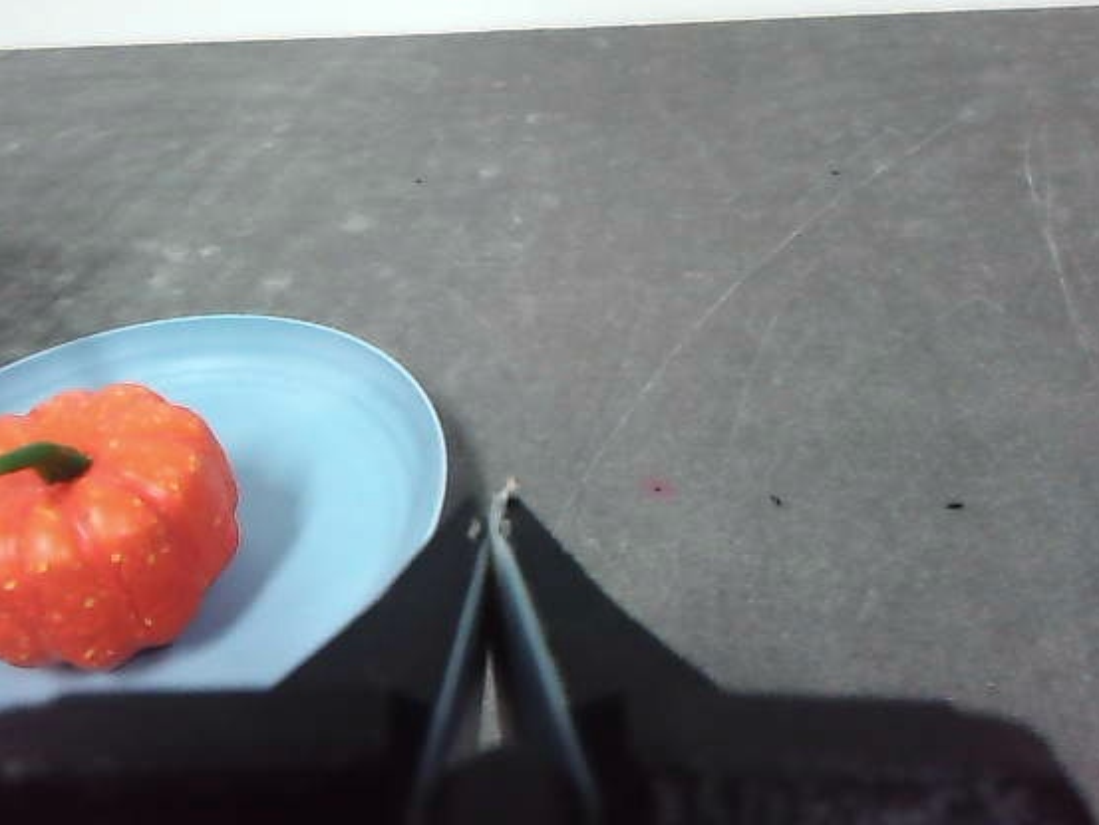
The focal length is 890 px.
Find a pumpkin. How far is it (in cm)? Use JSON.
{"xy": [78, 521], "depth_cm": 22.5}
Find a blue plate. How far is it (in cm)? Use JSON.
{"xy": [334, 450], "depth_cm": 31.7}
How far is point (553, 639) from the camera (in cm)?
8.7
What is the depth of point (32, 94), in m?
0.69
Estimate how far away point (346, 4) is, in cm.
74.6
